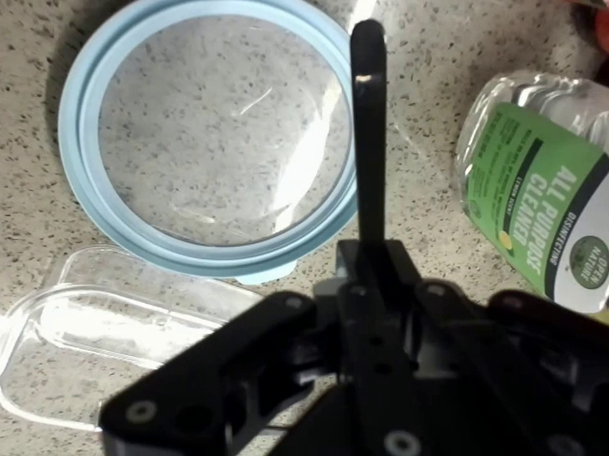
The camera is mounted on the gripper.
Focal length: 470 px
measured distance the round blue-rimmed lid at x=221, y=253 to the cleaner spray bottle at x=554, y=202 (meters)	0.210
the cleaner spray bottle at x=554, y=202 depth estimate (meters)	0.239
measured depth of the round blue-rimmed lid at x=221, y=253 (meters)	0.332
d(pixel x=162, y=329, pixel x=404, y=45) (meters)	0.267
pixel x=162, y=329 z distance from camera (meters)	0.362
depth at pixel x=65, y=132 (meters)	0.252
